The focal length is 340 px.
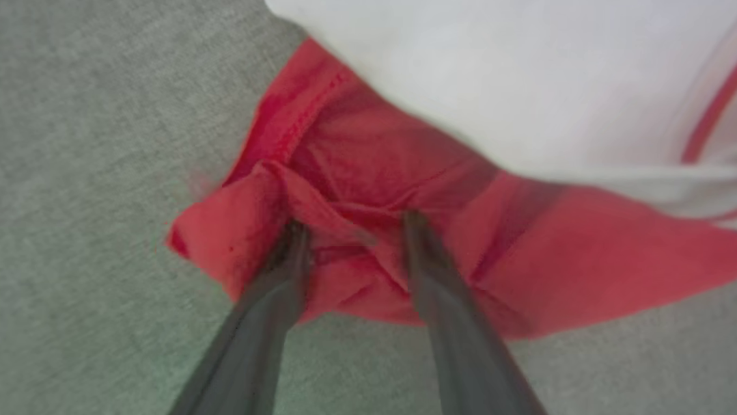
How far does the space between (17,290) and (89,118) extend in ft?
0.175

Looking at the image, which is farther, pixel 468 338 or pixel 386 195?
pixel 386 195

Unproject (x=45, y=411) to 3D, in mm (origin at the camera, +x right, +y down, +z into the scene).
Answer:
(-95, 60, 94)

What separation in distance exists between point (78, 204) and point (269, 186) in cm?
5.4

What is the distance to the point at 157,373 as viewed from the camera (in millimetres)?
94

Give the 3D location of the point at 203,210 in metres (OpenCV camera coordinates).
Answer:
(-0.039, 0.001, 0.079)

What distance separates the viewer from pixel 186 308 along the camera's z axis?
9.3 cm

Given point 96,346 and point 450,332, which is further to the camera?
point 96,346

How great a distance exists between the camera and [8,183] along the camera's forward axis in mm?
88

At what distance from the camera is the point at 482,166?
9.3 cm

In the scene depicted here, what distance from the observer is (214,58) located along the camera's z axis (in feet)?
0.284

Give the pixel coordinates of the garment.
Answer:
(552, 263)

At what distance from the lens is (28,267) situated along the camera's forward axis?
0.296 ft

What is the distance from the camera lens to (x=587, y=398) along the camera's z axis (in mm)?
104

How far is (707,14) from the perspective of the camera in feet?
0.276

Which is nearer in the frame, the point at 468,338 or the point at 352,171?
the point at 468,338

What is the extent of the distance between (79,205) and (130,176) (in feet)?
0.055

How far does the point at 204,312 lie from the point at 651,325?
13.6cm
